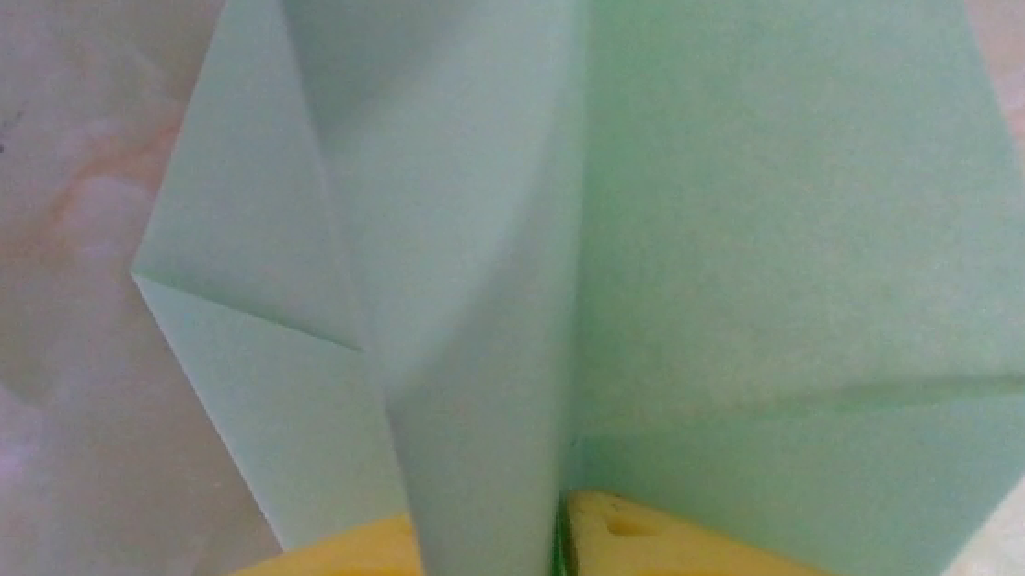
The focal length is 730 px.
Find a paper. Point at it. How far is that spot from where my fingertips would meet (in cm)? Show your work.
Where the fingertips would meet: pixel (530, 479), depth ≈ 9.5 cm
Paper: pixel (810, 328), depth ≈ 9.6 cm
Ahead = object depth − fingertip depth = 9.6 − 9.5 = 0.1 cm
Right of the fingertips ≈ 3.7 cm
Down from the fingertips ≈ -2.0 cm
Distance = √(ahead² + right² + down²) = √(0.1² + 3.7² + (-2.0)²) = 4.2 cm
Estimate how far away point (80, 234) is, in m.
0.08
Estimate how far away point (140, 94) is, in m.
0.08
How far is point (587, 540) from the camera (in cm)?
7.5
